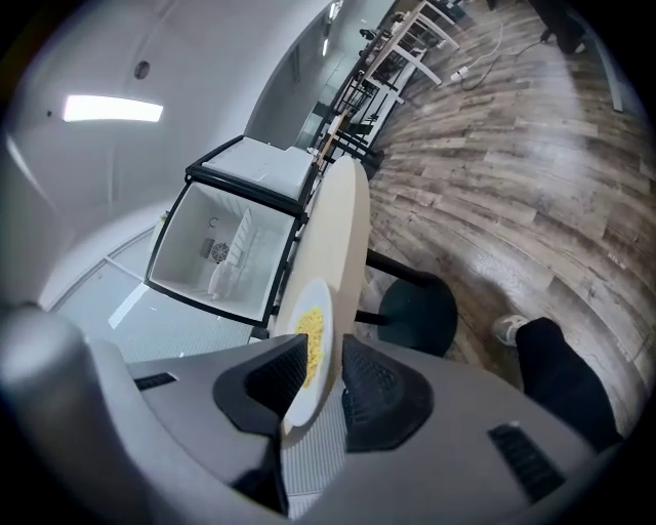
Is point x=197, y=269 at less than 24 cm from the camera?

no

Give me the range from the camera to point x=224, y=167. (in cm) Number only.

44.6

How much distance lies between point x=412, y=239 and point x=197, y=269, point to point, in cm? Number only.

126.8

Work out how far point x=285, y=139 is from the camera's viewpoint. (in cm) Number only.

277.3

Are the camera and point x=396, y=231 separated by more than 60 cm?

yes

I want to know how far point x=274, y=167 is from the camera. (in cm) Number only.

56.5

